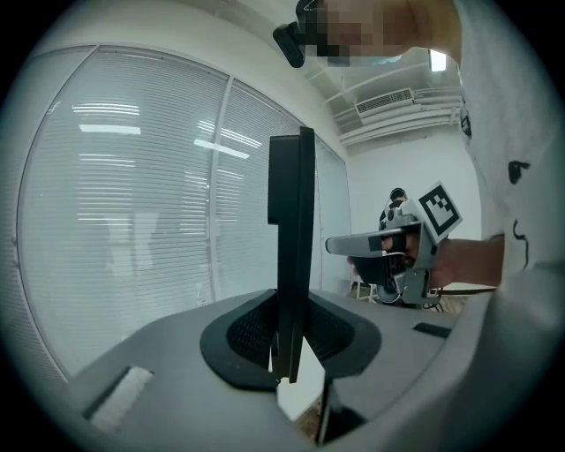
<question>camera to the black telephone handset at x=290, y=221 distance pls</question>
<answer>0.08 m.</answer>
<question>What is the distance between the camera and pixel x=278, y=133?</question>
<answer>1.03 m.</answer>
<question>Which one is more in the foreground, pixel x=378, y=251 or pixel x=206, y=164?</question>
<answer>Pixel x=378, y=251.</answer>
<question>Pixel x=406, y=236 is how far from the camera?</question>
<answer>0.14 m.</answer>
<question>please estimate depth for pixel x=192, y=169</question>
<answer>0.58 m.</answer>
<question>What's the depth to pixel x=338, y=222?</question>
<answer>1.73 m.</answer>
